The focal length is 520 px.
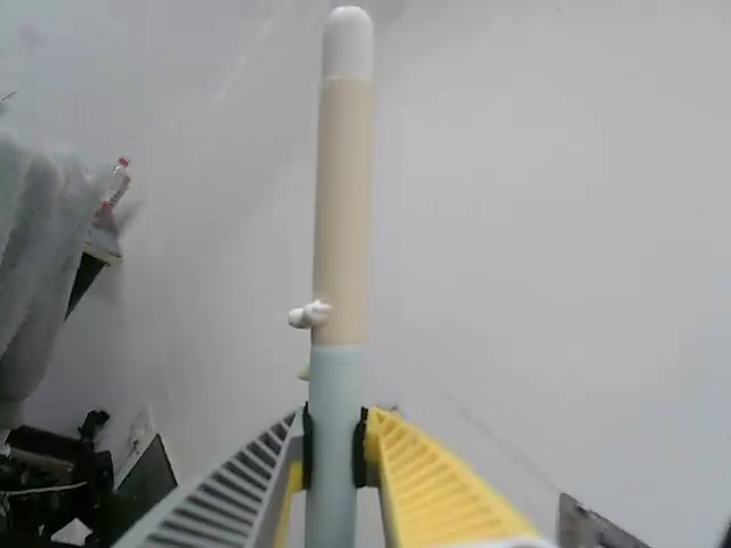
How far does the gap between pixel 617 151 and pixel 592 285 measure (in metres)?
0.179

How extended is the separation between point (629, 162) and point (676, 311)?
19.9 cm

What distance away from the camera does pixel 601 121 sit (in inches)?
27.41

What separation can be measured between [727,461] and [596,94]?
0.479 meters

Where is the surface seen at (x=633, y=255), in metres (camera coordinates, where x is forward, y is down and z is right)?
(0.616, -0.016, 0.331)

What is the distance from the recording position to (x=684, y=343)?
0.547 meters

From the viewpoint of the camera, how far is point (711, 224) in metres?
0.569

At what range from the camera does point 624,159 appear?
0.657 m

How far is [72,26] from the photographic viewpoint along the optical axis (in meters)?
1.349

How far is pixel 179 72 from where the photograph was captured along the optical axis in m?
1.466

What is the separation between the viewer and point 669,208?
60.1 cm

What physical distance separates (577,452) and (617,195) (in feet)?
1.030

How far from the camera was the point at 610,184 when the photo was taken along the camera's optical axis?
66.0 centimetres

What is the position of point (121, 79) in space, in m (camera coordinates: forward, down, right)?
(1.418, -0.516, -0.631)

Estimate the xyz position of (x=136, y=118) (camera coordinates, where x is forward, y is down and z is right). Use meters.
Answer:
(1.457, -0.422, -0.607)

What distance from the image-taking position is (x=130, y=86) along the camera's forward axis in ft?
4.694

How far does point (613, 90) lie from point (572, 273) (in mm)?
257

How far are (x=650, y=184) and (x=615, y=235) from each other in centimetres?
7.2
